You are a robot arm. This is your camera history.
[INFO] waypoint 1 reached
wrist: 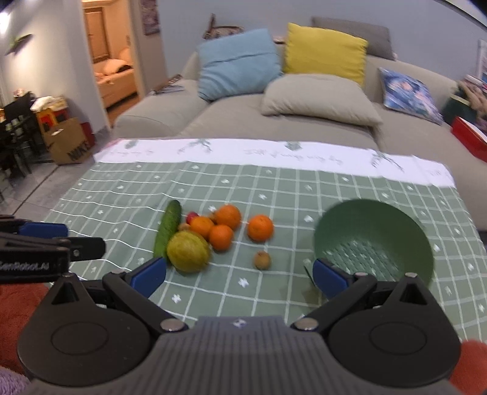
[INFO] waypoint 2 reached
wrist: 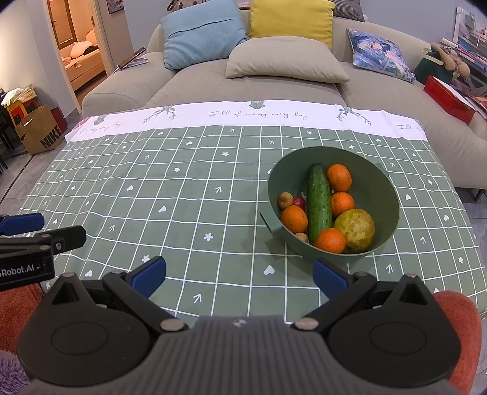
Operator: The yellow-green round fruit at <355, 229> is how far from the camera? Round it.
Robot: About 11 inches
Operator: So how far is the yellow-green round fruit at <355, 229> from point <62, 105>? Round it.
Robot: About 100 inches
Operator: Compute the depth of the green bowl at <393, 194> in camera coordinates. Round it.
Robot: About 11 inches
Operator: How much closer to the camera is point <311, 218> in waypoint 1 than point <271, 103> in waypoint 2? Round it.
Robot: 8 inches
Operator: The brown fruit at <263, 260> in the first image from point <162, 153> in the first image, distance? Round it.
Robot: About 19 inches
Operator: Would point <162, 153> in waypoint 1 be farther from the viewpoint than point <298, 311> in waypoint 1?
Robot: Yes
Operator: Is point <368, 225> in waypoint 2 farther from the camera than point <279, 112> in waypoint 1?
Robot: No
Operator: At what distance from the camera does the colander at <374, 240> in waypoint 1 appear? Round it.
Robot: About 14 inches
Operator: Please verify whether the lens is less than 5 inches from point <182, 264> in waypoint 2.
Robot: No
